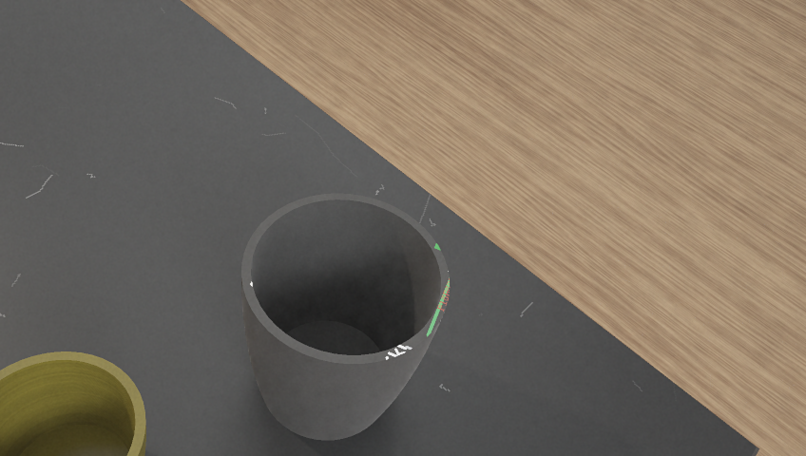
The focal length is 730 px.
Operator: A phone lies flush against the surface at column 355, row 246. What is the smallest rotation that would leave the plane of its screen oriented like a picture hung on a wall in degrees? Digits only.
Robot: 4
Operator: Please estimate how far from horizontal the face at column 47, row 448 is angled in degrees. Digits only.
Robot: 0
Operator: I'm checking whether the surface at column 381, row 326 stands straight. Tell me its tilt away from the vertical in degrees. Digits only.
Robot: 10
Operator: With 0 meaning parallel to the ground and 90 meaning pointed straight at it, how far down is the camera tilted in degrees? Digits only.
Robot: 49
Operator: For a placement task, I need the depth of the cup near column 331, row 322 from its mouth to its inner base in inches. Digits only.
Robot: 3
